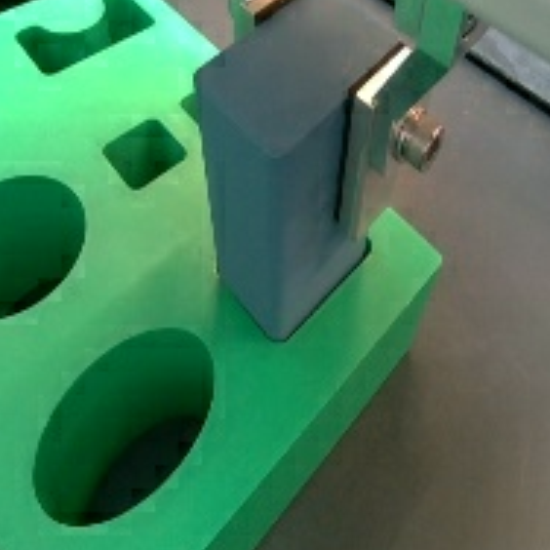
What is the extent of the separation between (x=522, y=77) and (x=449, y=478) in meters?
0.224

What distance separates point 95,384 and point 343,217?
0.088 meters

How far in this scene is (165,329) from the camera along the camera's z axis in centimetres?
15.3

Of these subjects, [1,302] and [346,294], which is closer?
[346,294]

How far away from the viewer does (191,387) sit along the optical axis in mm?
176

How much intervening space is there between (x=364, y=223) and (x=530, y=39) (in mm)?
73

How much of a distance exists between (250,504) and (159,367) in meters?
0.053

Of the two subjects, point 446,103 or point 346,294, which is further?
point 446,103

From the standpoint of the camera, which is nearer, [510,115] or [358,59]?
[358,59]

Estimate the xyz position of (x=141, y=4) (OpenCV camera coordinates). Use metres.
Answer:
(-0.073, -0.111, 0.249)

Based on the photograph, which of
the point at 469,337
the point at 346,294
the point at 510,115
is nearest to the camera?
the point at 346,294

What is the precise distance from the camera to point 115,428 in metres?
0.168

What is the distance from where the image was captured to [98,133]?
0.197m

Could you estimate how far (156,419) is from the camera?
184mm

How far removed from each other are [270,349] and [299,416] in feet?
0.065

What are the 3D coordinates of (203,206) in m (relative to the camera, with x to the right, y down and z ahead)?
(-0.028, -0.020, 0.179)

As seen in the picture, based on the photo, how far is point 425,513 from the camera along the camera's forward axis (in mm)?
175

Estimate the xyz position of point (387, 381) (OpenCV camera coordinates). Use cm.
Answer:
(5.0, 3.5, 20.1)

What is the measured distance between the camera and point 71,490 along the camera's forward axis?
0.153 meters

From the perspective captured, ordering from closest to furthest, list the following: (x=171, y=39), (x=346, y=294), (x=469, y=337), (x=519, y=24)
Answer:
1. (x=519, y=24)
2. (x=346, y=294)
3. (x=469, y=337)
4. (x=171, y=39)

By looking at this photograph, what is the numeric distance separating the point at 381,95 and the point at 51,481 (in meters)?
0.125

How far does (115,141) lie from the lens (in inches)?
7.74

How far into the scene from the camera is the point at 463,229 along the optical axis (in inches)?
9.69
